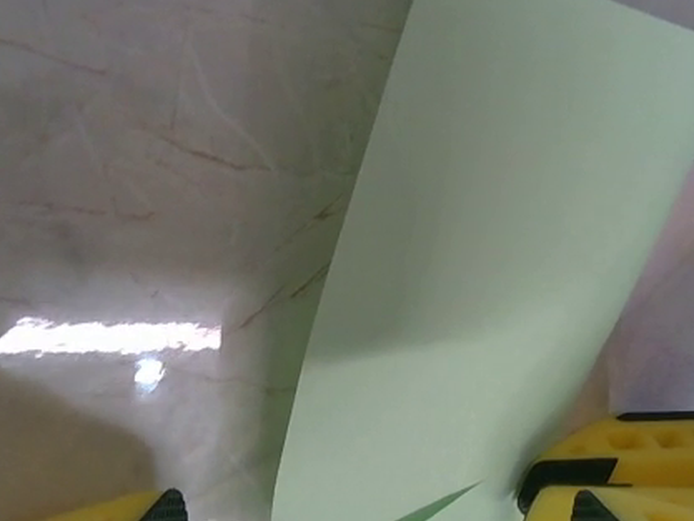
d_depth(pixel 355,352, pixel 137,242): 30 mm.
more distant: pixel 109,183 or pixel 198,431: Pixel 198,431.
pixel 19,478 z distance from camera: 82 mm.
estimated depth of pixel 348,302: 103 mm.
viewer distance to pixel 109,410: 85 mm.
